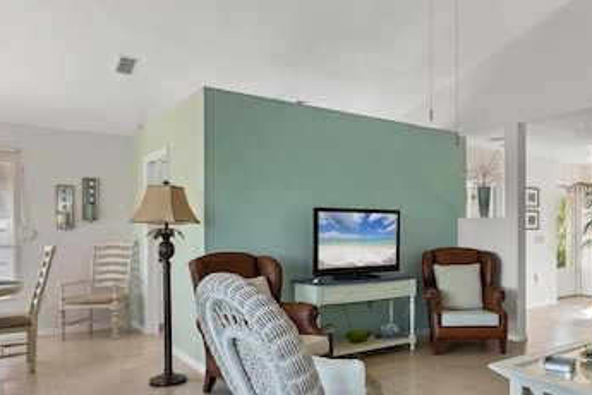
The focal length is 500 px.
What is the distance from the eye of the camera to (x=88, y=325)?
6240 mm

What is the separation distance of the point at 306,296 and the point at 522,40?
3.35m

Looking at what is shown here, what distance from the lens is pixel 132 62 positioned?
5120 millimetres

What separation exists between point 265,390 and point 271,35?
385 centimetres

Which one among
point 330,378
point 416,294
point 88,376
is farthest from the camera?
point 416,294

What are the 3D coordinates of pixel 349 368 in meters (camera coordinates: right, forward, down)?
(0.15, 1.33, 0.47)

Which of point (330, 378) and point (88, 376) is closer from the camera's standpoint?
point (330, 378)

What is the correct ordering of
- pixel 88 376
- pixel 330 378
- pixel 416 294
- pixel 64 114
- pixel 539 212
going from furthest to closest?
1. pixel 539 212
2. pixel 64 114
3. pixel 416 294
4. pixel 88 376
5. pixel 330 378

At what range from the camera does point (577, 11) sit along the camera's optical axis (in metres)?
4.34

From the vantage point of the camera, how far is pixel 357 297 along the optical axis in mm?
4313

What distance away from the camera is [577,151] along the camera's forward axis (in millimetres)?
6677

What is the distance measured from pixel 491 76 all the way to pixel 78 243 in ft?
16.7

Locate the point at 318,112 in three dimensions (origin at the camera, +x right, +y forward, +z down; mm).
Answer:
(245, 4773, -768)

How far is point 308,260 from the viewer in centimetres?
461

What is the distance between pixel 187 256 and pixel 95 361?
1.30m

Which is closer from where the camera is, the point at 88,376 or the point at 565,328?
the point at 88,376

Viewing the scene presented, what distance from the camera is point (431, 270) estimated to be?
15.8 feet

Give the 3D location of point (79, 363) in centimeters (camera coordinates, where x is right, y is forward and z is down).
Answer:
(-185, 471, 149)

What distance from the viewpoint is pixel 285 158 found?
15.0 feet

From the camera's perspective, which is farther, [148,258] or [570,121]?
[148,258]

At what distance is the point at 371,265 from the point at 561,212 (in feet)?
15.3

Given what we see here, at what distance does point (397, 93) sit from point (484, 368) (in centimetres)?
338

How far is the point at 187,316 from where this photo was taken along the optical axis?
449 centimetres
